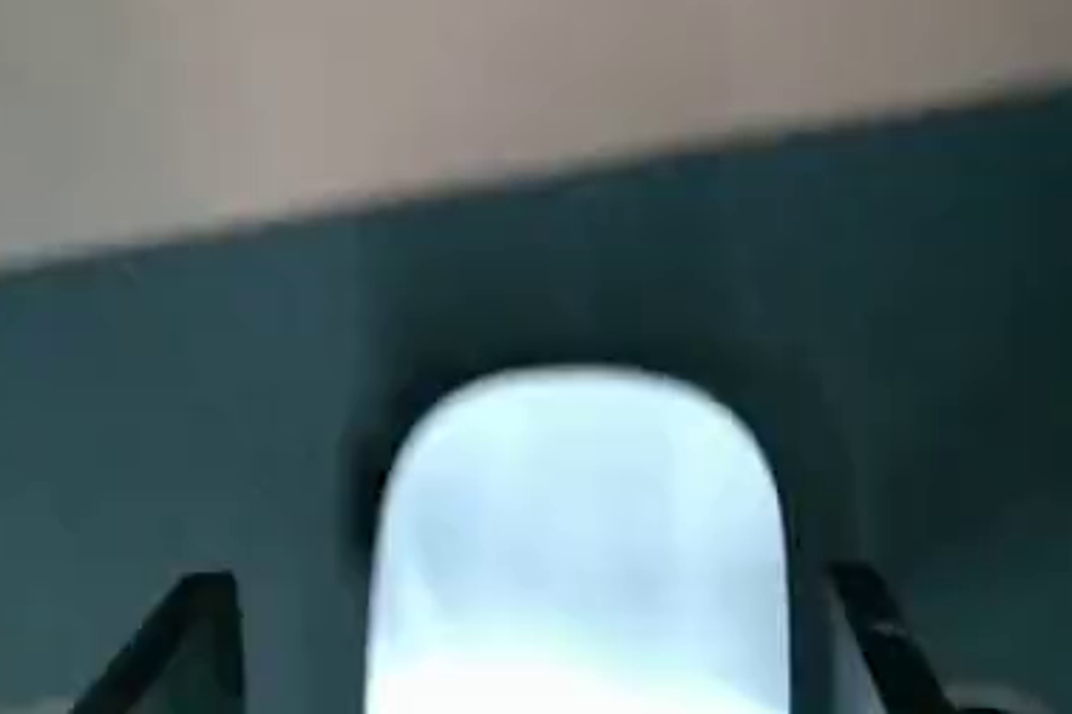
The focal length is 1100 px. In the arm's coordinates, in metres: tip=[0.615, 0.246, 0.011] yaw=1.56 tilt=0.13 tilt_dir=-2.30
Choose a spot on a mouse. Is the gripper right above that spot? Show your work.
Mouse: at (574, 596)
Going straight down, the gripper lands at: (539, 587)
Offset right in the image ≈ 0.007 m
Offset up in the image ≈ 0.005 m
Image right, in the arm's axes = (cos(yaw), sin(yaw)) = (cos(1.56), sin(1.56)) = (0.011, 1.000)
Image up, in the arm's axes = (-sin(yaw), cos(yaw)) = (-1.000, 0.011)
Move = offset right · image right + offset up · image up = 0.007 · (0.011, 1.000) + 0.005 · (-1.000, 0.011) = (-0.005, 0.007) m
Target = tip + move = (0.615, 0.246) + (-0.005, 0.007) = (0.610, 0.253) m
Length of the move = √((-0.005)² + 0.007²) = 0.009 m
Lined up (within 0.02 m)? 0.009 < 0.02, so yes
